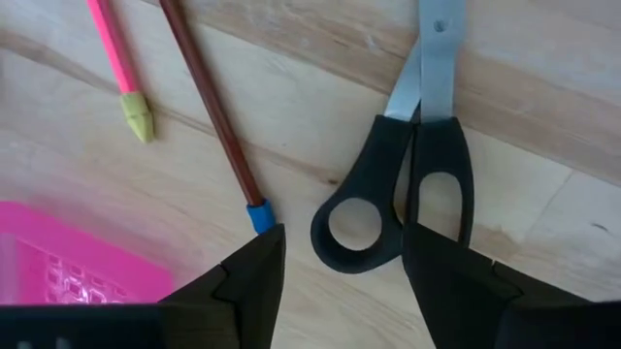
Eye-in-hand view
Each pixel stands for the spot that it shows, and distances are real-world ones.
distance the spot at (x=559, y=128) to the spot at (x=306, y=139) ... 0.103 metres.
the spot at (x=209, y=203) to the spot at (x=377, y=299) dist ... 0.103 metres.
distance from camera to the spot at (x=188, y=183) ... 0.167 metres.
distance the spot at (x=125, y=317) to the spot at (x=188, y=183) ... 0.139 metres.
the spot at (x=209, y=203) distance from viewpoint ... 0.168 metres.
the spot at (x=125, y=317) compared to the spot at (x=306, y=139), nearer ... The spot at (x=125, y=317).
